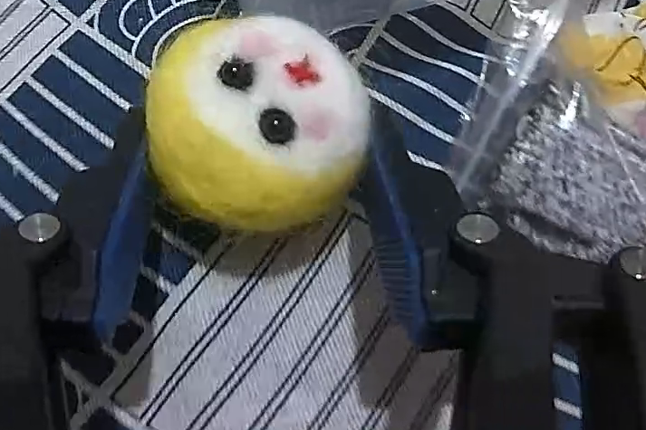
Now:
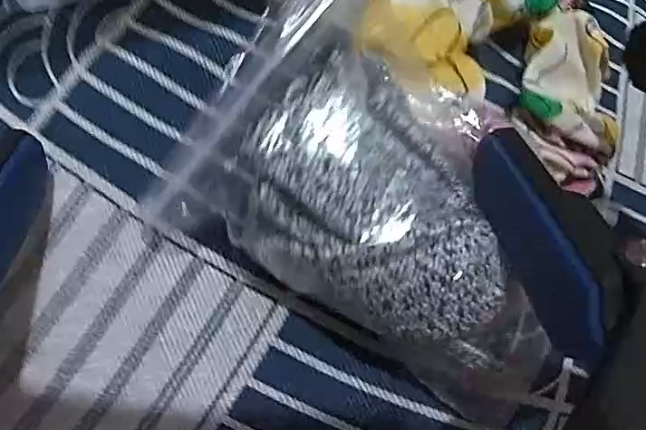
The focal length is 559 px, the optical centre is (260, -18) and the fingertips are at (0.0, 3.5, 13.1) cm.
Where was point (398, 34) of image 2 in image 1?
[595, 60]
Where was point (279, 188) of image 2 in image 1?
[528, 214]
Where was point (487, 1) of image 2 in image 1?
out of view
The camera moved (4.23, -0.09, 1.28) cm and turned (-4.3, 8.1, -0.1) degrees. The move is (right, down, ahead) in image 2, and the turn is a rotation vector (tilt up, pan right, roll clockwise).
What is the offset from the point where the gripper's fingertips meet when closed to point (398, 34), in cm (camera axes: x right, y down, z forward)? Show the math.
Same point in image 1: (595, 60)
Lens distortion: too large to triangulate
Estimated depth ≈ 14.2 cm
Right of the camera = (x - centre x) · depth / focal length = (398 - 260) · 14.2 / 559 = 3.5 cm
Down from the camera = (y - centre y) · depth / focal length = (34 - (-18)) · 14.2 / 559 = 1.3 cm
Offset = (right, down, depth) - fingertips = (3.5, 1.3, 14.2) - (0.0, 3.5, 13.1) = (3.5, -2.2, 1.1) cm
Would the fingertips close on that exact spot? no
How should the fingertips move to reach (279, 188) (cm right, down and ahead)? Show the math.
Same point in image 1: (528, 214)
Lens distortion: too large to triangulate
Estimated depth ≈ 10.0 cm
Right of the camera ≈ 0.4 cm
Down from the camera ≈ 3.9 cm
Offset = (right, down, depth) - fingertips = (0.4, 3.9, 10.0) - (0.0, 3.5, 13.1) = (0.4, 0.4, -3.1) cm
Would the fingertips close on that exact spot? maybe
